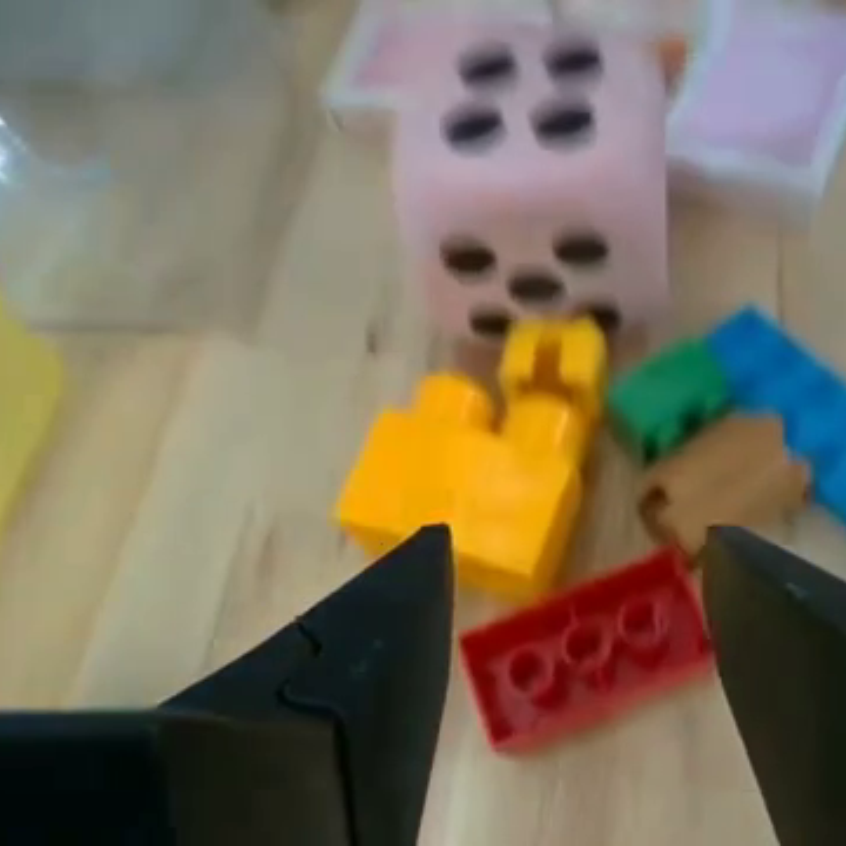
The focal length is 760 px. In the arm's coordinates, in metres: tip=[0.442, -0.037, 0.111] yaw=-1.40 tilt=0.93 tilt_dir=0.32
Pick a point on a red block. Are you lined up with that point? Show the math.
Red block: at (583, 659)
Where the gripper would land if lowered vertically: (637, 712)
Offset right in the picture ≈ -0.013 m
Offset up in the picture ≈ 0.014 m
Picture right, in the arm's axes = (cos(yaw), sin(yaw)) = (cos(-1.40), sin(-1.40)) = (0.170, -0.985)
Picture up, in the arm's axes = (-sin(yaw), cos(yaw)) = (0.985, 0.170)
Move = offset right × picture right + offset up × picture up = -0.013 × (0.170, -0.985) + 0.014 × (0.985, 0.170) = (0.012, 0.015) m
Goal = tip + move = (0.442, -0.037) + (0.012, 0.015) = (0.454, -0.022) m
Distance to move = √(0.012² + 0.015²) = 0.019 m
Lined up (within 0.02 m)? 0.019 < 0.02, so yes
